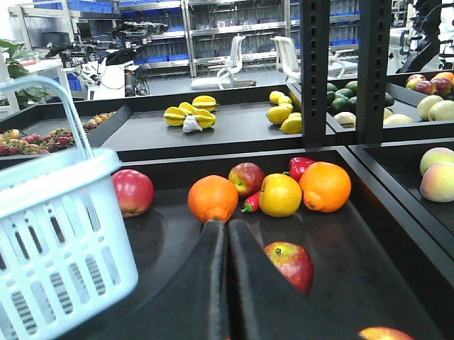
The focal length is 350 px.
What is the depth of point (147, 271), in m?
0.55
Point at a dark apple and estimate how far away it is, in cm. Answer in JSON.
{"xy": [135, 189], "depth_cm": 67.8}
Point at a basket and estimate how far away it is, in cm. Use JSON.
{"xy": [68, 265], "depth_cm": 33.8}
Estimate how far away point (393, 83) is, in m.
1.43
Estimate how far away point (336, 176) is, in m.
0.63
